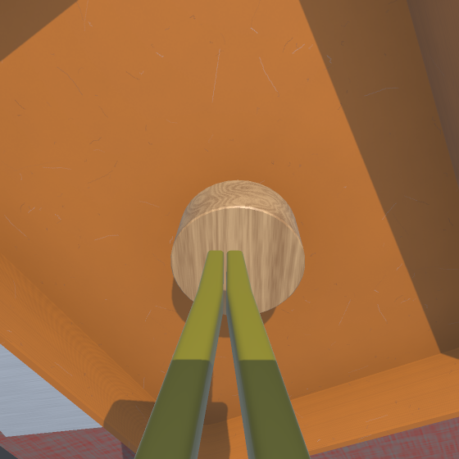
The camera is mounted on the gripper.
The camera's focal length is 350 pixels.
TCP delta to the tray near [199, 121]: Left by 0.011 m; up by 0.039 m; forward by 0.051 m.
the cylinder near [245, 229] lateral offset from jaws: Right by 0.008 m.
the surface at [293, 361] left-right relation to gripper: Right.
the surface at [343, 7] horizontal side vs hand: Right.
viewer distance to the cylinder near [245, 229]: 0.145 m.
